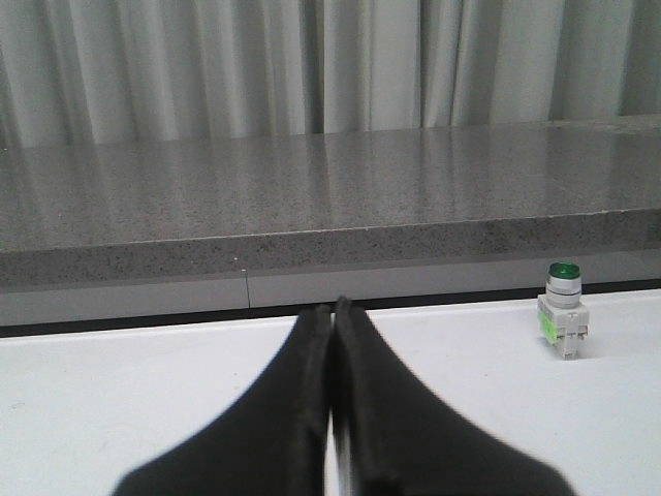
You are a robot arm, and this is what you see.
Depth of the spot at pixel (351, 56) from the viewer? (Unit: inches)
43.1

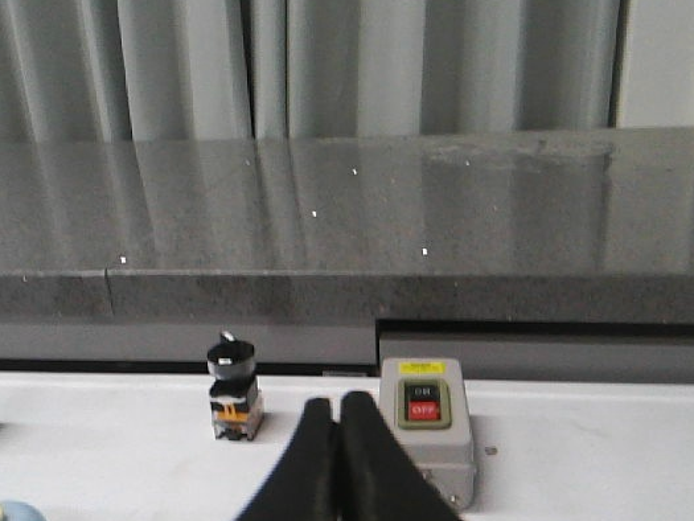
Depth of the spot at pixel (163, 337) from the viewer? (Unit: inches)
22.3

